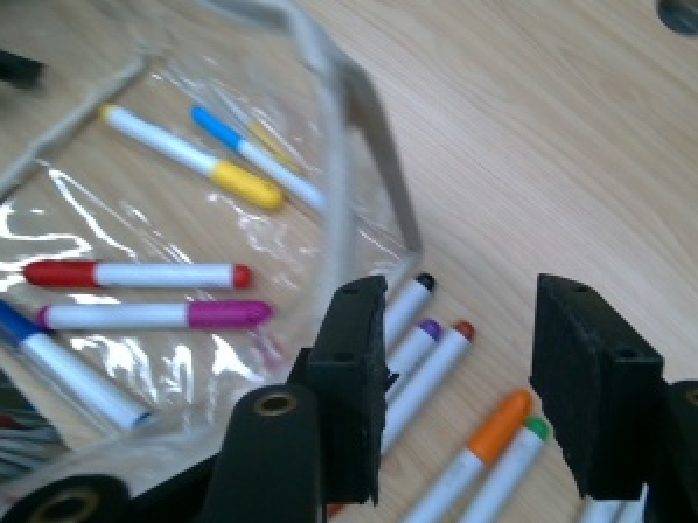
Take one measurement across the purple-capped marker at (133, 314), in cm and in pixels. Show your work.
True size ≈ 13.5 cm
Endpoints: (38, 314), (271, 314)
Apparent size = 271 − 38 = 233 px
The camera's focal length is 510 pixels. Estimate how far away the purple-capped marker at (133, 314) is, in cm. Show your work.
Depth = focal length × true size ÷ apparent size = 510 × 13.5 ÷ 233 = 29.5 cm
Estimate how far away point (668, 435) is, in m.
0.066
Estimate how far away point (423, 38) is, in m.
0.373
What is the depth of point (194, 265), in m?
0.304
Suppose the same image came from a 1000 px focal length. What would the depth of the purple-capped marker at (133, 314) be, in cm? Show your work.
Depth = focal length × true size ÷ apparent size = 1000 × 13.5 ÷ 233 = 57.9 cm
